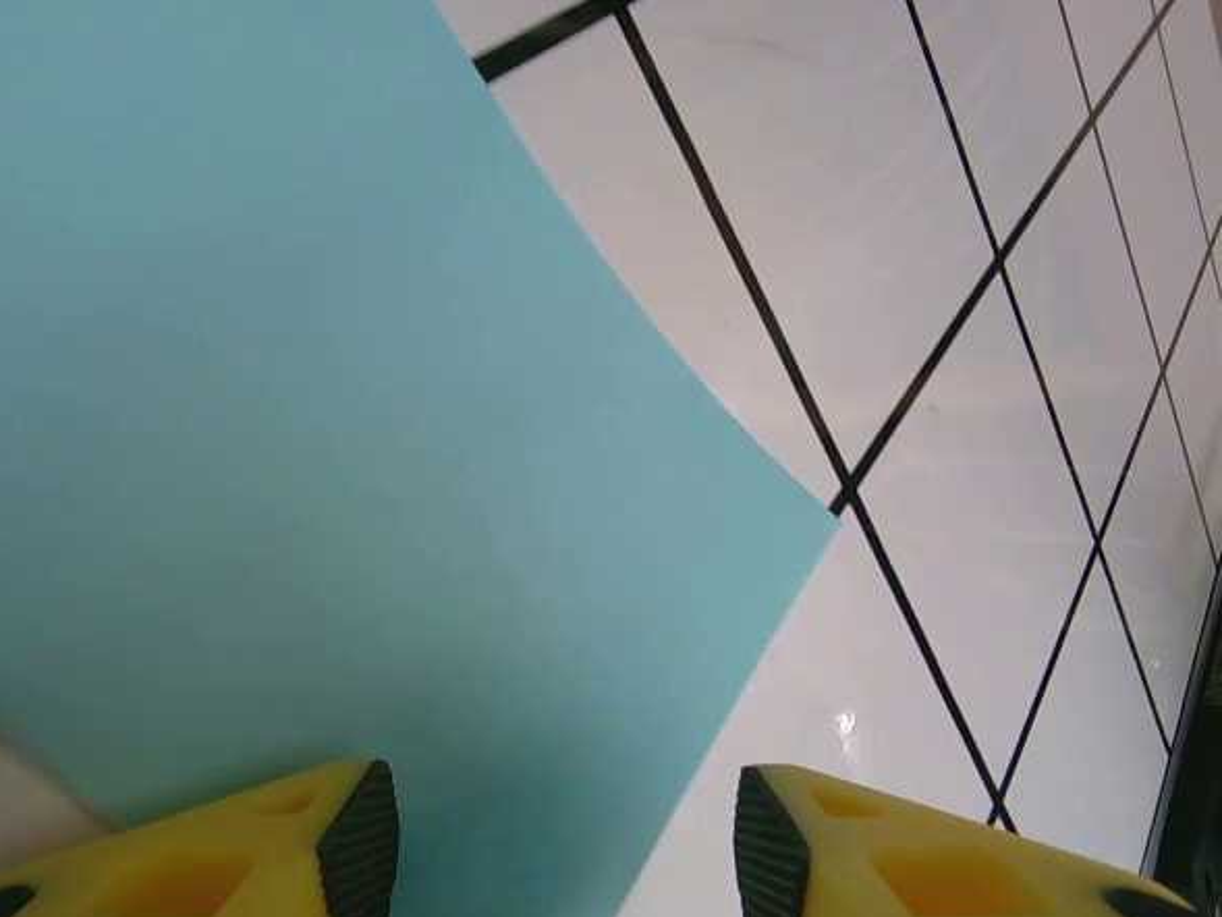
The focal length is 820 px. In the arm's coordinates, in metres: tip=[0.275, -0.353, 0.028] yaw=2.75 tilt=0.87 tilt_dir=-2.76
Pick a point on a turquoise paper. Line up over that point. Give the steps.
Turquoise paper: at (301, 451)
Going straight down, the gripper lands at: (472, 772)
Offset right in the picture ≈ -0.025 m
Offset up in the picture ≈ 0.039 m
Picture right, in the arm's axes = (cos(yaw), sin(yaw)) = (cos(2.75), sin(2.75)) = (-0.924, 0.382)
Picture up, in the arm's axes = (-sin(yaw), cos(yaw)) = (-0.382, -0.924)
Move = offset right × picture right + offset up × picture up = -0.025 × (-0.924, 0.382) + 0.039 × (-0.382, -0.924) = (0.008, -0.046) m
Goal = tip + move = (0.275, -0.353) + (0.008, -0.046) = (0.283, -0.399) m
Length of the move = √(0.008² + (-0.046)²) = 0.047 m
Lined up before moving (within 0.02 m)? 0.047 ≥ 0.02, so no
